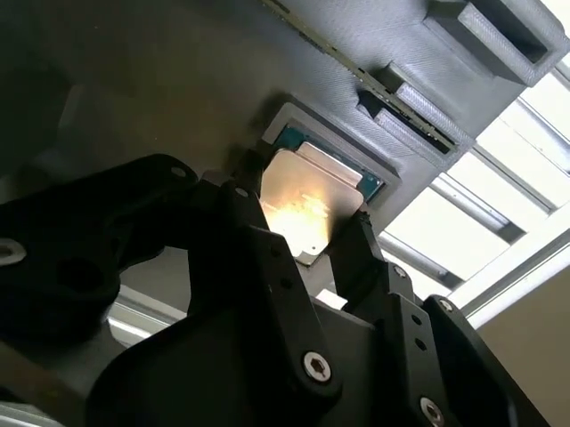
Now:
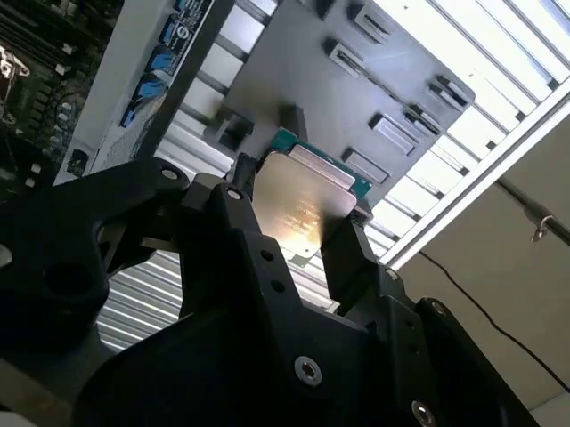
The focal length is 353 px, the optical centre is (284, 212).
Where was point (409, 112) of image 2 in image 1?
[369, 89]
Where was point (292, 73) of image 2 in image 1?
out of view
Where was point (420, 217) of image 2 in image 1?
hidden
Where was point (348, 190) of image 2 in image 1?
moved
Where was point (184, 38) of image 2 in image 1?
out of view
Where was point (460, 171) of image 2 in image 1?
[499, 232]
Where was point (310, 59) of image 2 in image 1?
out of view
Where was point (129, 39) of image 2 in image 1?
out of view
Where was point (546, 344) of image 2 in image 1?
out of view
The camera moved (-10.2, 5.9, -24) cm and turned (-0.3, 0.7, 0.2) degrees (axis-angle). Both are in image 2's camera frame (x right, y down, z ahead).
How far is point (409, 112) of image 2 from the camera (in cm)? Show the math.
In image 1: (369, 89)
Lens distortion: small
With the camera's turn undone = (369, 89) rotated by (0.3, -0.7, -0.2) degrees = (364, 87)
Disparity in x = 364 - 409 = -45 px
Pixels from centre = 364 - 284 = 80 px
Depth = (focal length · move right - pixels from centre · move ahead) / disparity = (353 · (-10.2) - 80 · (-24)) / (-45) = (-3600.6 - (-1920)) / (-45) = -1680.6 / (-45) = 37.3 cm
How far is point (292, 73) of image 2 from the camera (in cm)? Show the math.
In image 1: out of view, so can't triangulate
Estimated depth ≈ 35.4 cm
